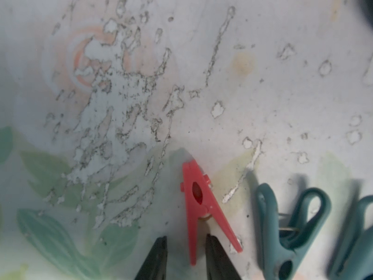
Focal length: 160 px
From the viewpoint of this photo, the red clothespin at (x=197, y=201) is 0.09 meters away.
